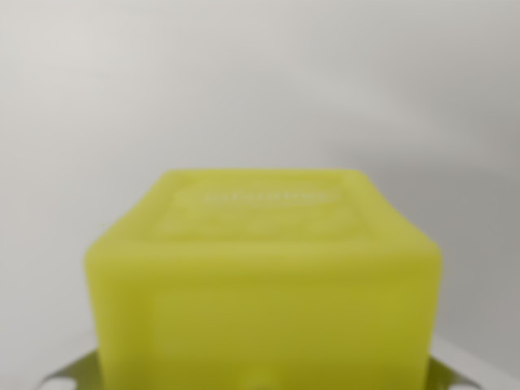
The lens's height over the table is 211 millimeters.
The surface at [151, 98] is 0 millimeters above the table.
